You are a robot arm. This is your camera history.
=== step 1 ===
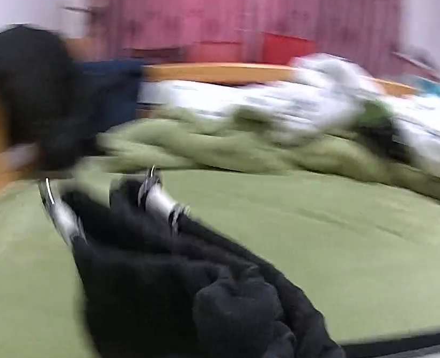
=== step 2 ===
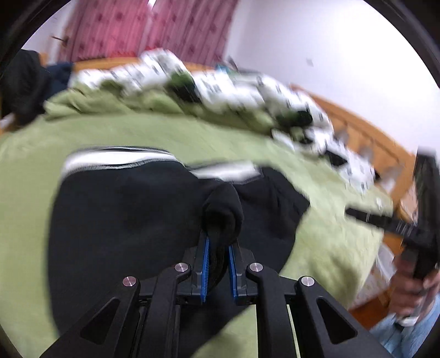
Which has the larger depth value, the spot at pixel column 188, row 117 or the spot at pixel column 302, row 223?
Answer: the spot at pixel column 188, row 117
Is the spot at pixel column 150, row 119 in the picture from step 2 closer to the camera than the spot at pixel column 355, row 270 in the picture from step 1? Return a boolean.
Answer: false
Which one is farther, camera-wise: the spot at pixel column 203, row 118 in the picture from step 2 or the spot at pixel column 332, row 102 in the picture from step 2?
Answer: the spot at pixel column 332, row 102 in the picture from step 2
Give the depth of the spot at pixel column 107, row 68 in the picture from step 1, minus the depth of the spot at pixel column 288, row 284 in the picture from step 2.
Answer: 929mm
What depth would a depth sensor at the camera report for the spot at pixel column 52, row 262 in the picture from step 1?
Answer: 451mm
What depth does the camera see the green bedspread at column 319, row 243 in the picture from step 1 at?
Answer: 490mm
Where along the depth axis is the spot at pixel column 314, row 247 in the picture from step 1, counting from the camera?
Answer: 478mm
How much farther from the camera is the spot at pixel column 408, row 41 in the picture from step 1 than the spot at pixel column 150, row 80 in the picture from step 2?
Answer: 1670mm
